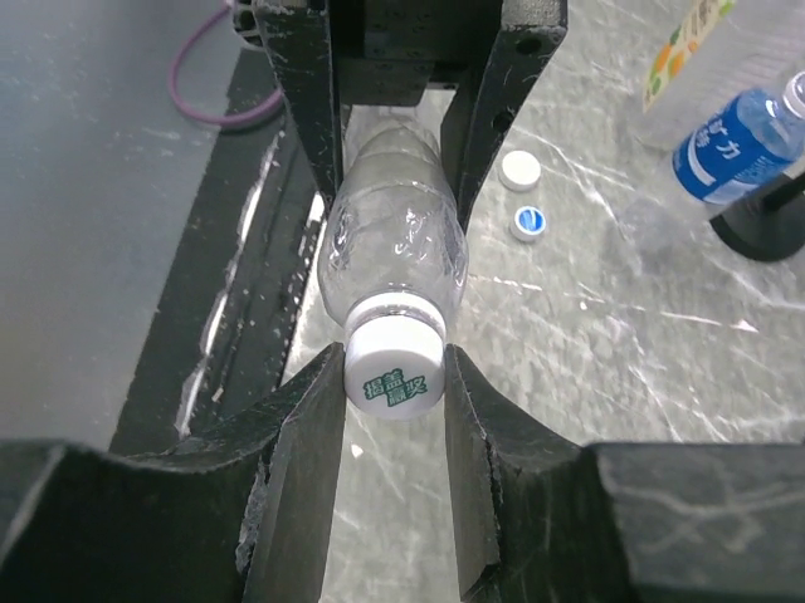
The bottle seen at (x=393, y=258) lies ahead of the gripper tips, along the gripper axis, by 3.0 cm.
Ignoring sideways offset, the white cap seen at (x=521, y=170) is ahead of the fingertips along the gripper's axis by 33.4 cm.
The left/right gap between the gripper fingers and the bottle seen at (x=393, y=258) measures 0.1 cm left.
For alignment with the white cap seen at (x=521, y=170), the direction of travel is right.
